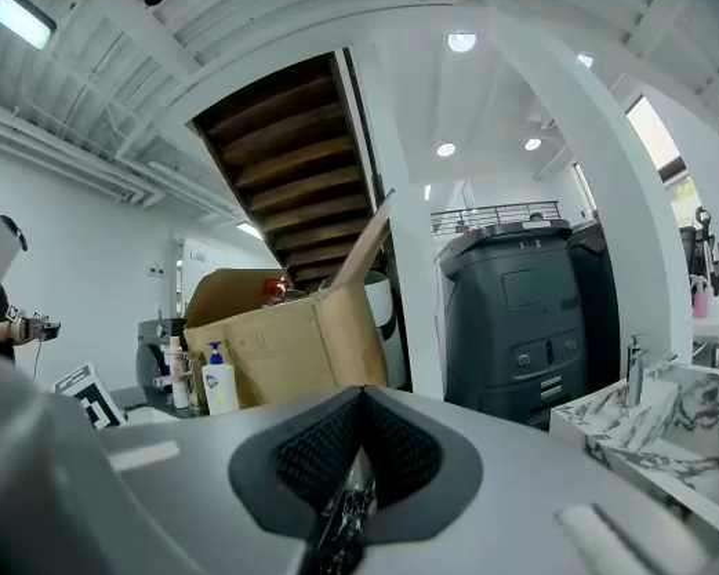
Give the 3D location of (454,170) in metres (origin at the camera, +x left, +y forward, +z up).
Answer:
(-2.736, 5.249, 3.399)

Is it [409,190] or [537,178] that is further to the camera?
[537,178]

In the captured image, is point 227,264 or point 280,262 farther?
point 227,264

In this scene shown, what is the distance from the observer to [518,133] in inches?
158.64

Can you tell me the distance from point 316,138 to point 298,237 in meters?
1.060

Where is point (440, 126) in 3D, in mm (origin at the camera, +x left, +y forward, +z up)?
(-1981, 4178, 3981)

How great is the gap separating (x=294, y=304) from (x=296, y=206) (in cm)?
186.1

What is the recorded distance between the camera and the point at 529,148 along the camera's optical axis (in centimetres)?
431.0

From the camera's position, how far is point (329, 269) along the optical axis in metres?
2.578

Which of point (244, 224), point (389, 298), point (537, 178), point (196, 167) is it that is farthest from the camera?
point (537, 178)

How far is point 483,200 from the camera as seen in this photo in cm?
533.3

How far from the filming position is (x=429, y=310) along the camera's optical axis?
620 millimetres

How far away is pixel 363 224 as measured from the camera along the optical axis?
6.914 feet

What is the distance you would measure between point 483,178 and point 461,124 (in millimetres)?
1831

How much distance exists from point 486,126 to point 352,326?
6334 millimetres

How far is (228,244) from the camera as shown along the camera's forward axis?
121.69 inches

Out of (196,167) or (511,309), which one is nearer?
(511,309)

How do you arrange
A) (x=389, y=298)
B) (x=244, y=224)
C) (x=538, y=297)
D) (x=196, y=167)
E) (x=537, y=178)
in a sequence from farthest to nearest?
1. (x=537, y=178)
2. (x=244, y=224)
3. (x=196, y=167)
4. (x=389, y=298)
5. (x=538, y=297)

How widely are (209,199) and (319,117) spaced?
1736 millimetres

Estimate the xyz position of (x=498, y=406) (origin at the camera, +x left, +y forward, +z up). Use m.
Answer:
(-0.500, 0.607, -0.430)

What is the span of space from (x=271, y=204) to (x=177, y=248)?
1600mm

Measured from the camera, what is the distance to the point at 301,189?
1788 mm

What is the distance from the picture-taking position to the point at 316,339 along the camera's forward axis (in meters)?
0.428
